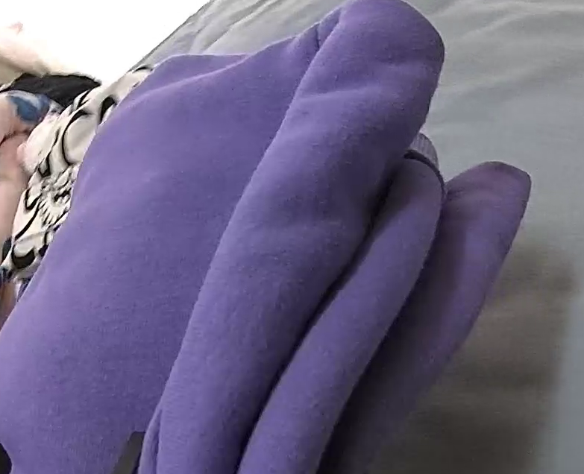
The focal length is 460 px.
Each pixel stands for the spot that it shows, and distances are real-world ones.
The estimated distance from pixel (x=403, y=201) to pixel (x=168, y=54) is 118.9 centimeters.
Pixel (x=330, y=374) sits 8.6 centimeters from the camera.
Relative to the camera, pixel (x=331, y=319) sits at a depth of 9.2 centimeters.
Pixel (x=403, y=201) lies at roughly 10.7 centimeters from the camera.
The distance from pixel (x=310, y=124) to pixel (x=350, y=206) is 2.6 centimeters.
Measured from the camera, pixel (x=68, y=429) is 12.0 centimeters away.
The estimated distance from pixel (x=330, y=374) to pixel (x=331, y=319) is 1.2 centimeters.
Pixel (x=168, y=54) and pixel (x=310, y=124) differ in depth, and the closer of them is pixel (x=310, y=124).
